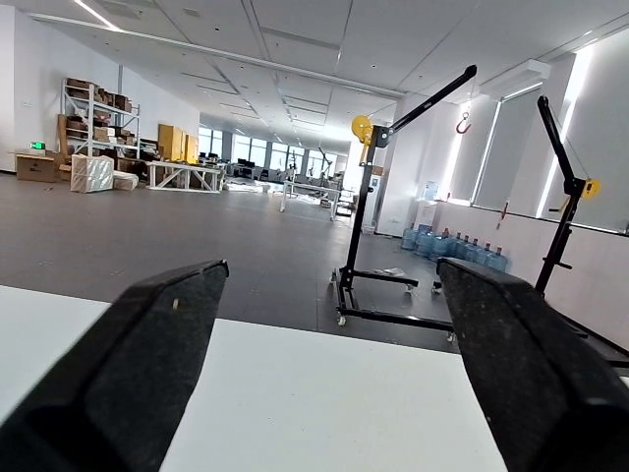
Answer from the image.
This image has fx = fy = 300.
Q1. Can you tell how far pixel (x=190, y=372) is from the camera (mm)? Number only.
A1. 77

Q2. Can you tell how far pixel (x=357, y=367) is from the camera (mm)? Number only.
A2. 367

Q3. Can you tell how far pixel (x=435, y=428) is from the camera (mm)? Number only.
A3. 294

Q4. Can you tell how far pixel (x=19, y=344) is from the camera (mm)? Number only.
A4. 302

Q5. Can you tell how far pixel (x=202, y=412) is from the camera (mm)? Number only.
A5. 264

